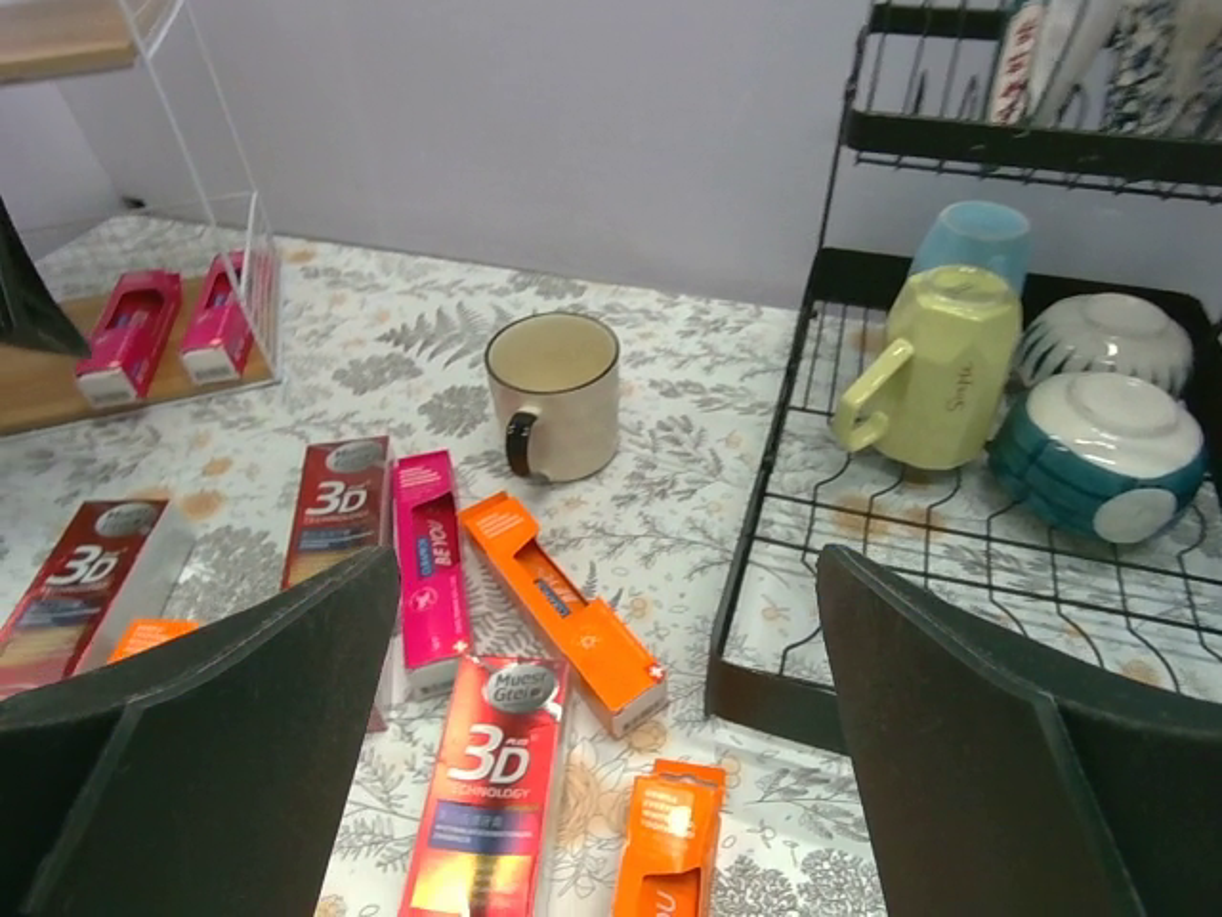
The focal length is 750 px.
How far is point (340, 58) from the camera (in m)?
0.675
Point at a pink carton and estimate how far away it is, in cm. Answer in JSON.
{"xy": [434, 616], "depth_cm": 41.1}
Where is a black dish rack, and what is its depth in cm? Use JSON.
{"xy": [948, 530], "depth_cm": 47.2}
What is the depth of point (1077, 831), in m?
0.066
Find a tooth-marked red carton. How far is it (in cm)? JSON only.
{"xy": [111, 568], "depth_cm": 43.4}
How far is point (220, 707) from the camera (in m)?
0.083
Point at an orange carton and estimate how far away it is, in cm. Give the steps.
Pixel: (676, 801)
Endpoints: (627, 836), (716, 848)
Apparent span = sqrt((716 - 627)^2 + (848 - 836)^2) = 90 px
True span ≈ 4.1 cm
Depth = focal length * true span / apparent span = 750 * 4.1 / 90 = 34.2 cm
